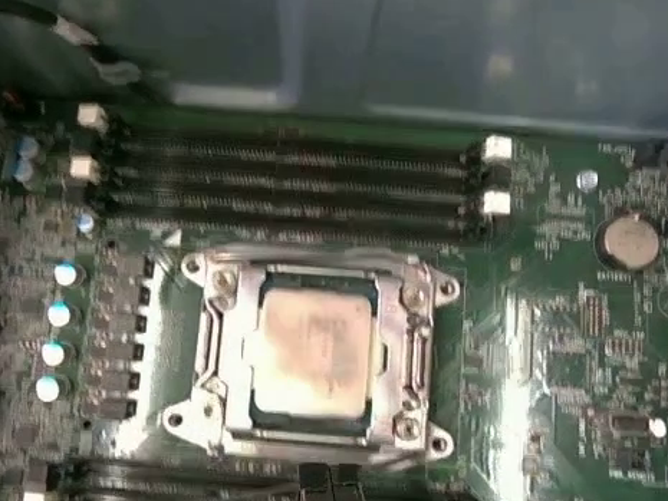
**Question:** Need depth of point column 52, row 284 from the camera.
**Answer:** About 0.205 m.

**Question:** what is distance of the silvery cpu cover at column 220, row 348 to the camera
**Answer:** Roughly 0.199 m.

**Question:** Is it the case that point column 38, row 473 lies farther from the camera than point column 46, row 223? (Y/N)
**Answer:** N

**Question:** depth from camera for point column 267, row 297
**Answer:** The camera is 0.201 m from point column 267, row 297.

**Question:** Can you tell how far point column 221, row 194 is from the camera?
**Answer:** Somewhere near 0.214 m.

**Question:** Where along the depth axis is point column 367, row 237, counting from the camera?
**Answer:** Approximately 0.214 m.

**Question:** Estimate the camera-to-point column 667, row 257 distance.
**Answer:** About 0.222 m.

